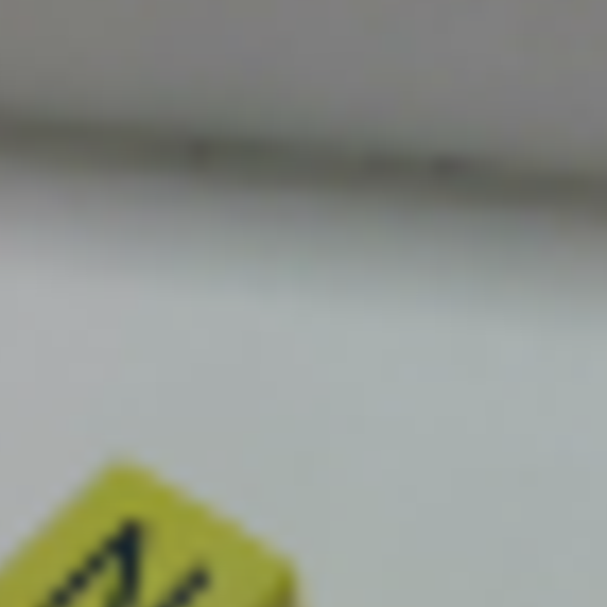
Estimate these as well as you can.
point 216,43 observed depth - 32.9 centimetres
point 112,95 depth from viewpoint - 34.4 centimetres
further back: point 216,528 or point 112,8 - point 112,8
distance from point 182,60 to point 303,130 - 2.6 centimetres
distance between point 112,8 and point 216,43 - 1.9 centimetres
